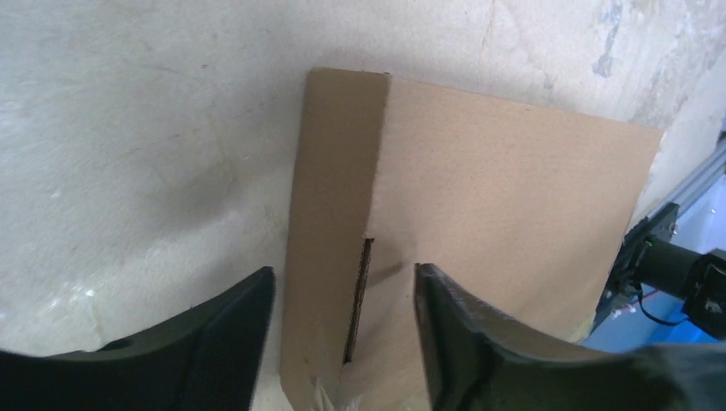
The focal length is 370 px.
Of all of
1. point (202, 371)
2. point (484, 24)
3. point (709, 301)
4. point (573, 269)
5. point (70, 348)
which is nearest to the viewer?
point (202, 371)

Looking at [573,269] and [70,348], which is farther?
[573,269]

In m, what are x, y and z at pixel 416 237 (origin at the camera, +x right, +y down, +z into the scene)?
(0.019, 0.012, 0.149)

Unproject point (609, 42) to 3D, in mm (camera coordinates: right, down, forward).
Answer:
(199, -137, 301)

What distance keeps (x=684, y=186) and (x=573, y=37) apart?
1.394 ft

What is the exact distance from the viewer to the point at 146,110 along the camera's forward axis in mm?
140

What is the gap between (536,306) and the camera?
23.8 cm

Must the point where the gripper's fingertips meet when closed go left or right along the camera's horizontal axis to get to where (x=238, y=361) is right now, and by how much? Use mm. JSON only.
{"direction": "left", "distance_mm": 30}

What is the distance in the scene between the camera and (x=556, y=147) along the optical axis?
0.613 ft

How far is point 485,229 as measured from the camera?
0.579 ft

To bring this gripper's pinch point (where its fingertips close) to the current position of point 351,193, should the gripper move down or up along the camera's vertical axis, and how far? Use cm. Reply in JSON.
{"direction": "up", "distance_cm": 3.0}

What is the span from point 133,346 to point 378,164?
0.276 feet

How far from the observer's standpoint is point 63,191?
134 mm

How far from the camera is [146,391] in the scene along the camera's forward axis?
0.06 m

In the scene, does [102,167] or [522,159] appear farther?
[522,159]

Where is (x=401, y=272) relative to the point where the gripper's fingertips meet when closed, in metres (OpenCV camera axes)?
(0.022, 0.002, 0.003)

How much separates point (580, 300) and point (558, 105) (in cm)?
15.4

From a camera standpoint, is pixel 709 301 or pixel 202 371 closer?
pixel 202 371

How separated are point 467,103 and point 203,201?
0.394ft

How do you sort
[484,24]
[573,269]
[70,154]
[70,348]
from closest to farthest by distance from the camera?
[70,154] → [70,348] → [484,24] → [573,269]

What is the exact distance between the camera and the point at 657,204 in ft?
1.65

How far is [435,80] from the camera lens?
0.21 m

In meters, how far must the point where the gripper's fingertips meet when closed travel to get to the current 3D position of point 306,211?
0.04

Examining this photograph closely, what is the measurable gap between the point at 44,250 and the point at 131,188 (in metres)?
0.04

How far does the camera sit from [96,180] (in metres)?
0.14

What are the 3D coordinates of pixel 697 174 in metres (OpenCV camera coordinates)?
(0.501, -0.052, 0.554)

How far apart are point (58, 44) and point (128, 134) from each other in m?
0.03
